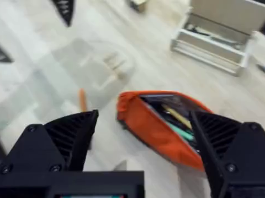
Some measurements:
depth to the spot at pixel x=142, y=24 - 0.58 metres.
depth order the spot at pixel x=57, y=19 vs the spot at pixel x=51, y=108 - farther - The spot at pixel x=57, y=19.
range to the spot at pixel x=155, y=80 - 0.50 metres.
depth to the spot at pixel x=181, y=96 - 0.37 metres.
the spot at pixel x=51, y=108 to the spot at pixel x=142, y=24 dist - 0.34 metres.
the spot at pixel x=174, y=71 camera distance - 0.51 metres.
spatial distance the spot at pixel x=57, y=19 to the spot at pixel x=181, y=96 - 0.44 metres.
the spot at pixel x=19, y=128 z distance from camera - 0.45 metres.
